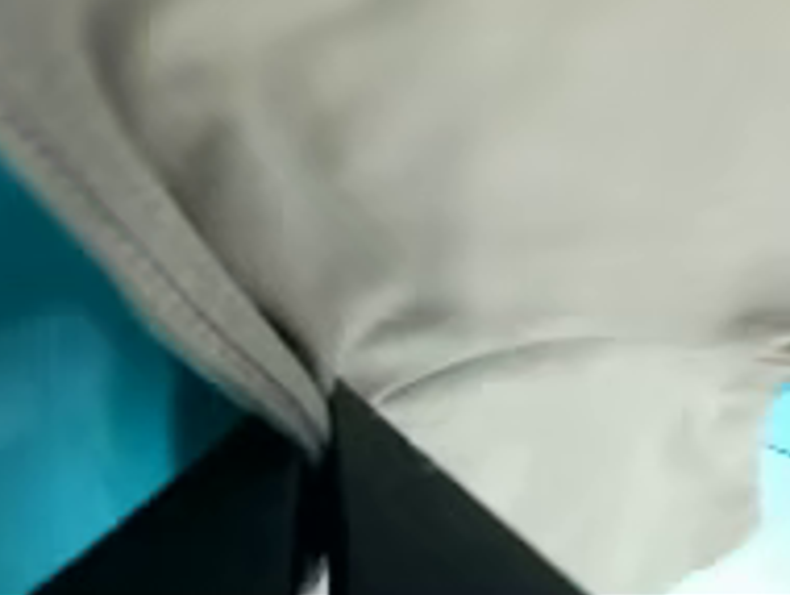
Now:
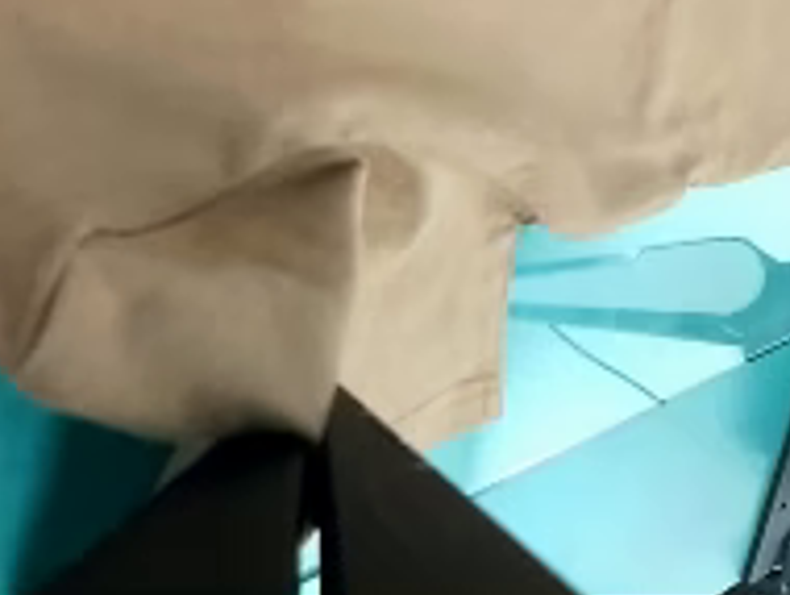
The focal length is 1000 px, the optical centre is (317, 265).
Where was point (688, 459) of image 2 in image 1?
out of view
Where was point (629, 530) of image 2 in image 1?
out of view
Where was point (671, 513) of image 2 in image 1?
out of view
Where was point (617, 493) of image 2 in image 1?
out of view
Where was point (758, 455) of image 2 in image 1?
out of view
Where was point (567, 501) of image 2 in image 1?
out of view
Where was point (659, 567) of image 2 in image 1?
out of view
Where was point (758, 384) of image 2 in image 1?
out of view
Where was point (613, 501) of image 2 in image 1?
out of view
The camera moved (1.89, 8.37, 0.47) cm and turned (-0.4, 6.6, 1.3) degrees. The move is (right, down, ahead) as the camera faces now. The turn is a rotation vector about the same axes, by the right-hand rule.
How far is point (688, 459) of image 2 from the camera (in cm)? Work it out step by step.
Match in image 1: out of view, so can't triangulate
Depth by eye ≈ 48.0 cm
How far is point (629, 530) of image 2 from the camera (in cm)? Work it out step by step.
Match in image 1: out of view, so can't triangulate
Depth by eye ≈ 46.9 cm
